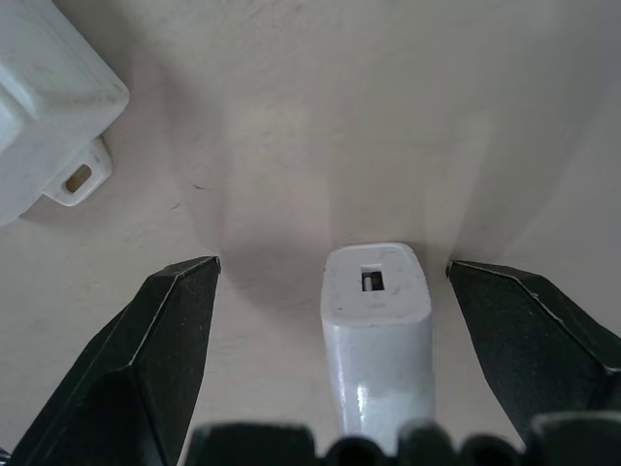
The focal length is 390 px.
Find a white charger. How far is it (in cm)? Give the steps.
Position in the image: (376, 321)
Endpoints: (326, 350), (432, 345)
Size in the image = sqrt((432 - 326)^2 + (350 - 345)^2) = 106 px
Real size: about 2.3 cm
Distance from the camera = focal length * real size / size in the image = 390 * 2.3 / 106 = 8.5 cm
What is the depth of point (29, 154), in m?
0.072
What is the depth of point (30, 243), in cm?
11.1
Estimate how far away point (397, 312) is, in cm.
8.0
